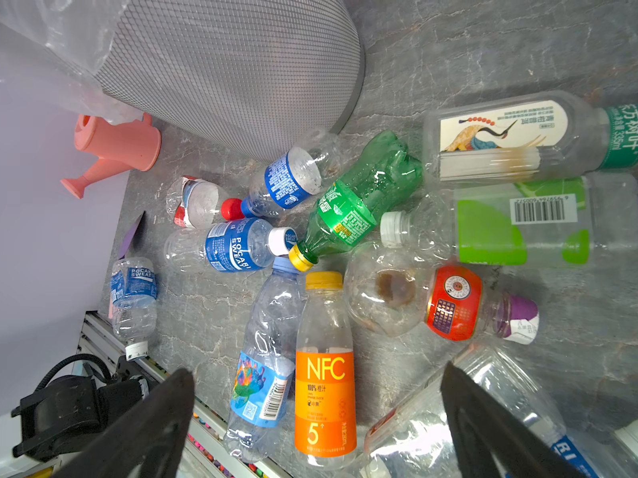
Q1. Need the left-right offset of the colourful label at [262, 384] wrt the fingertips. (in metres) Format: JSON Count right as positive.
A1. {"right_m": -0.054}

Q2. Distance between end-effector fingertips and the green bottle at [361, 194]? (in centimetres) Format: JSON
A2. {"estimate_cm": 18.2}

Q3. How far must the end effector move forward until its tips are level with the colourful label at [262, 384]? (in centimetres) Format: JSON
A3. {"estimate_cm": 11.6}

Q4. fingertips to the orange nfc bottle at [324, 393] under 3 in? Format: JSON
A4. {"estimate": false}

